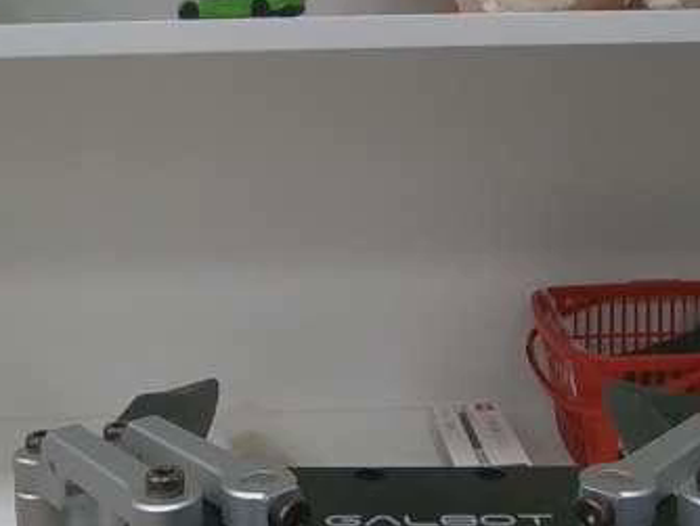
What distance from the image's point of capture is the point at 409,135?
705 mm

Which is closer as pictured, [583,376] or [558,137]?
[583,376]

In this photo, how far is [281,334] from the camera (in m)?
0.75

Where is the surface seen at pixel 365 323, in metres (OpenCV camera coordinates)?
(0.015, 0.054, 0.749)

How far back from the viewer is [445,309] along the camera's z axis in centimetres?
74.5

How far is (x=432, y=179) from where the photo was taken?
715 millimetres

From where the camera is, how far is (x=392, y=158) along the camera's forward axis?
2.330 feet

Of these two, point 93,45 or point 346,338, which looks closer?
point 93,45

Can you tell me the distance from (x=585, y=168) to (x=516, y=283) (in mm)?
119

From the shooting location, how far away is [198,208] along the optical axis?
2.369 feet

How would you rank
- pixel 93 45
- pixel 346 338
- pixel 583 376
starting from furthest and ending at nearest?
pixel 346 338 > pixel 583 376 > pixel 93 45

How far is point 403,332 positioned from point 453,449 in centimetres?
13.7

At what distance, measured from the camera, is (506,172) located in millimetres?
713

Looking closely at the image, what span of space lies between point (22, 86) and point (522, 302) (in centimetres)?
47.4

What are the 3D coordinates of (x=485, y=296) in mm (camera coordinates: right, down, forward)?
(122, 29, 742)

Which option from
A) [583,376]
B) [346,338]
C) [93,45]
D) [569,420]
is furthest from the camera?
[346,338]

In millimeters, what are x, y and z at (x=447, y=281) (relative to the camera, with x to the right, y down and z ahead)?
(87, 16, 738)

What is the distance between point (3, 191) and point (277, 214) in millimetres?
239

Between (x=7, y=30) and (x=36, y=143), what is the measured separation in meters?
0.27

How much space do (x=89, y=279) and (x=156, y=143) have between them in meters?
0.14

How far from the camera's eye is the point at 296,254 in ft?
2.40

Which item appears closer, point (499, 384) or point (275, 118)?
point (275, 118)

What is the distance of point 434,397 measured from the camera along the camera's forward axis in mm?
766
